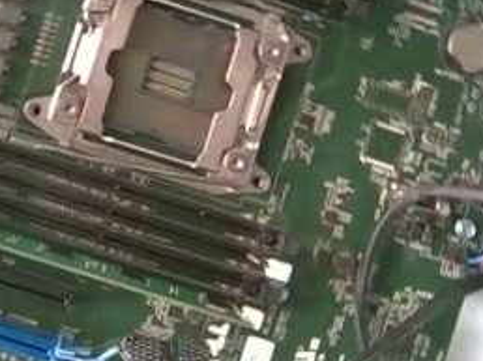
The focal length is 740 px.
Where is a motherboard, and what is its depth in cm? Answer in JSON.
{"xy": [128, 81], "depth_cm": 29.5}
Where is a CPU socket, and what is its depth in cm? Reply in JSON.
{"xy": [175, 68], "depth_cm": 29.7}
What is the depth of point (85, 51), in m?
0.29
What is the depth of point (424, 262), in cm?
29.9
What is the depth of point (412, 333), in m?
0.30
